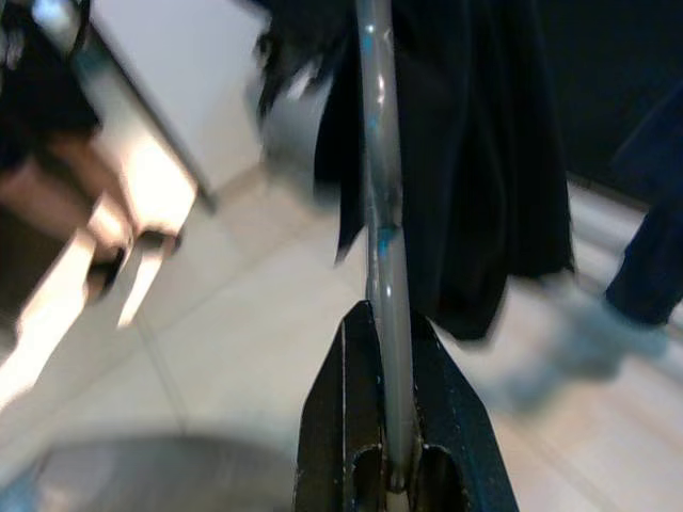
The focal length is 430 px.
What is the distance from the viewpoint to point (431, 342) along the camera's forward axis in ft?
0.266

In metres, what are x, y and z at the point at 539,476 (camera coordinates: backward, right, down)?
(-0.809, 0.371, 0.419)

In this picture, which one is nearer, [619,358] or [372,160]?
[372,160]

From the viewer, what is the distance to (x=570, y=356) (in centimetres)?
91.3

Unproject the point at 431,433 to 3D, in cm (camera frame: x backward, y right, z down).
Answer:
(-6.6, 1.4, 2.8)

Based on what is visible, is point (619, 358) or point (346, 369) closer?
point (346, 369)

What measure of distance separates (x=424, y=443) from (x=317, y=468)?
18 mm

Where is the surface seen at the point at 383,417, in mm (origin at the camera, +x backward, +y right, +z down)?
(-70, 7, 27)

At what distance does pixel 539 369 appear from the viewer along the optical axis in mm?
915

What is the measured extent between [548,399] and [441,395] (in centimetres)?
94.3

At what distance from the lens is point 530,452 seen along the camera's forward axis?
83.6 cm

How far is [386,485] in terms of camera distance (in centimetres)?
6.6

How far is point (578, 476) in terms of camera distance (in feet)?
2.605

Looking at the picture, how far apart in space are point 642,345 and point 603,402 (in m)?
0.152

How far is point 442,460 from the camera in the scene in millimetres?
64

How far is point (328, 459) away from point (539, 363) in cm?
98.2

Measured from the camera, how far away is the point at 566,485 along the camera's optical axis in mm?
790

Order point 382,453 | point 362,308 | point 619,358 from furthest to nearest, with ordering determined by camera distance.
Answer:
point 619,358, point 362,308, point 382,453

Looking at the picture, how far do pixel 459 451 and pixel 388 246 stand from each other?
3.2 centimetres

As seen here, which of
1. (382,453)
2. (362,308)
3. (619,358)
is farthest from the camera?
(619,358)

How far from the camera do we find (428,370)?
76 mm
